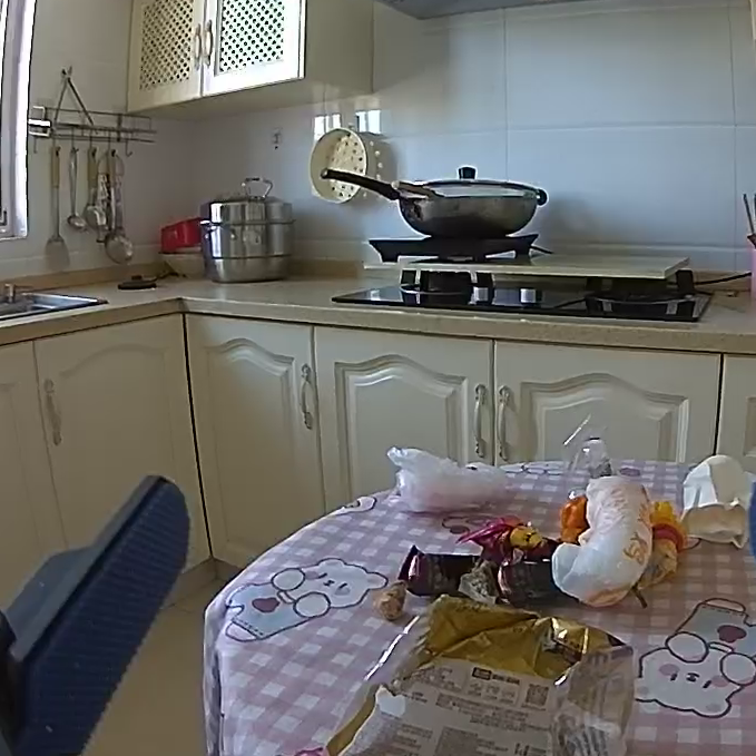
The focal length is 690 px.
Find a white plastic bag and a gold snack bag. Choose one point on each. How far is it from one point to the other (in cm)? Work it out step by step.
White plastic bag: at (444, 482), depth: about 61.6 cm
Gold snack bag: at (494, 727), depth: about 30.7 cm
Gap across the image: about 6.1 cm
Depth gap = 61.6 - 30.7 = 30.9 cm
Total distance = sqrt(gap across the image^2 + depth gap^2) = sqrt(6.1^2 + 30.9^2) = 31.5 cm
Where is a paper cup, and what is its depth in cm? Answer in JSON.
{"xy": [717, 499], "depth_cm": 53.8}
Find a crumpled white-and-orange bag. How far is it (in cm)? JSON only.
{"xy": [611, 543], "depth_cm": 45.9}
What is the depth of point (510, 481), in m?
0.648
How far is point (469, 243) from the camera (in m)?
1.503
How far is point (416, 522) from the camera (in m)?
0.607
